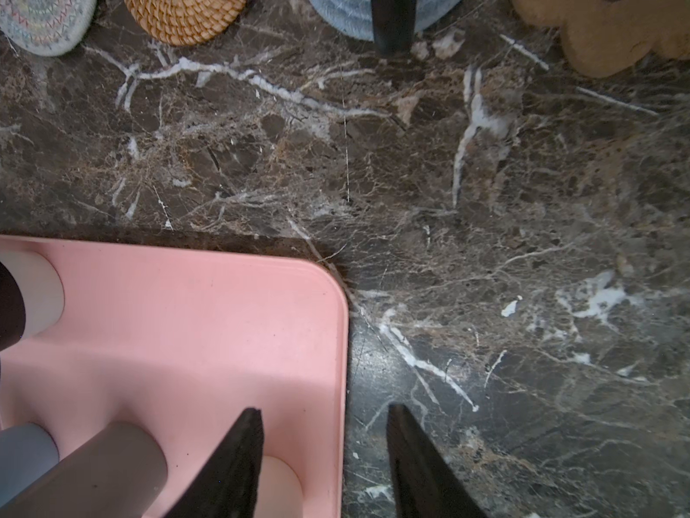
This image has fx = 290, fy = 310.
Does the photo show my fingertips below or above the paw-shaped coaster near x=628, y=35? Below
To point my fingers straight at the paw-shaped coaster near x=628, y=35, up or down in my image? Up
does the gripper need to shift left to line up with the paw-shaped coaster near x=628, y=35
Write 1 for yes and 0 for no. 0
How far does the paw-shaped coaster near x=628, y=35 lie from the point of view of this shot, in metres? 0.139 metres
